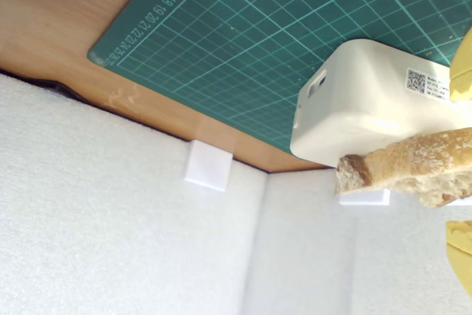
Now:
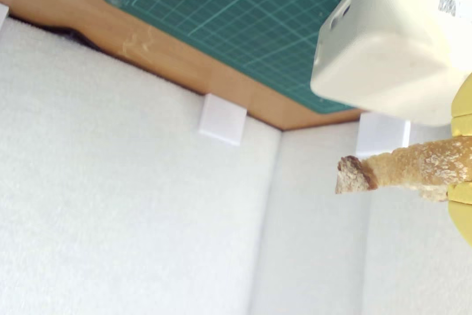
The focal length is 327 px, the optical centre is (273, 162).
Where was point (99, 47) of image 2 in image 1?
[85, 98]
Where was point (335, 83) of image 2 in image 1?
[313, 147]
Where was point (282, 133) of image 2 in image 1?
[268, 175]
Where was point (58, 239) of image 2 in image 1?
[36, 294]
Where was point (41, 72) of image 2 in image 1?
[25, 125]
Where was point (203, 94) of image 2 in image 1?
[189, 140]
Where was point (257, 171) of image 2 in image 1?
[243, 214]
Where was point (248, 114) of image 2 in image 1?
[234, 158]
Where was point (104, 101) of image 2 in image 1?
[88, 151]
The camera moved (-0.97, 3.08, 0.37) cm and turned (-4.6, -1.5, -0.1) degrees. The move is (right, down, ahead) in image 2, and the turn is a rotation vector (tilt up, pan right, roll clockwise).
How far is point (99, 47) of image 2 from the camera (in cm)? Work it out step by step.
In image 1: (85, 98)
Lens distortion: small
Corrected for the turn = (85, 98) rotated by (4.6, 1.5, 0.1) degrees = (93, 71)
Disparity in y = 71 - 47 = 24 px
Pixels from centre = 71 - 162 = -91 px
Depth = (focal length * move down - pixels from centre * move ahead) / disparity = (327 * 3.08 - (-91) * 0.37) / 24 = (1007.16 - (-33.67)) / 24 = 1040.83 / 24 = 43.4 cm
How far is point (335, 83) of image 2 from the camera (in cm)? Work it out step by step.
In image 1: (313, 147)
Lens distortion: small
Corrected for the turn = (313, 147) rotated by (4.6, 1.5, 0.1) degrees = (322, 121)
Disparity in y = 121 - 83 = 38 px
Pixels from centre = 121 - 162 = -41 px
Depth = (focal length * move down - pixels from centre * move ahead) / disparity = (327 * 3.08 - (-41) * 0.37) / 38 = (1007.16 - (-15.17)) / 38 = 1022.33 / 38 = 26.9 cm
